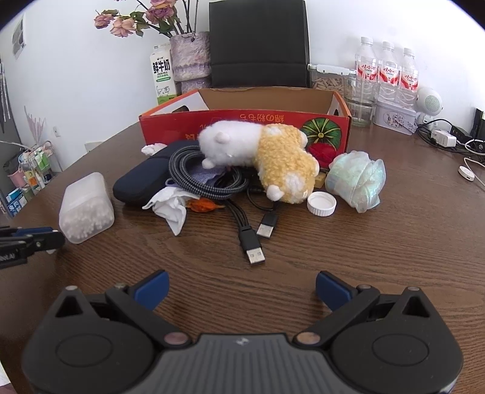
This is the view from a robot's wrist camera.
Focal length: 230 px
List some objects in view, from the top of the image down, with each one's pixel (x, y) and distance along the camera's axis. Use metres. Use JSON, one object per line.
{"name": "purple flower vase", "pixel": [190, 52], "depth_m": 0.483}
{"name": "white milk carton", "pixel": [161, 60], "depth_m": 0.541}
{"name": "clear plastic water bottle", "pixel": [366, 65], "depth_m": 0.405}
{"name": "clear plastic water bottle", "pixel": [388, 72], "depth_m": 0.394}
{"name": "red cardboard box", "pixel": [324, 117], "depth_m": 0.252}
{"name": "white crumpled tissue", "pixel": [150, 150], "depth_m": 0.323}
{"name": "plush toy", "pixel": [287, 173], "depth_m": 0.198}
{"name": "iridescent plastic wrapper", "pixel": [359, 180], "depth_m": 0.191}
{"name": "white crumpled tissue", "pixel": [168, 203], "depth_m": 0.216}
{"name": "white bottle cap", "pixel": [321, 204], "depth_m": 0.219}
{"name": "orange wrapper", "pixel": [202, 204], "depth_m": 0.227}
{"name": "clear plastic cotton-swab box", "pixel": [86, 210], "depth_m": 0.200}
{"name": "black USB cable", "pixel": [269, 221], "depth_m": 0.207}
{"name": "black USB cable", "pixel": [250, 243], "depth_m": 0.189}

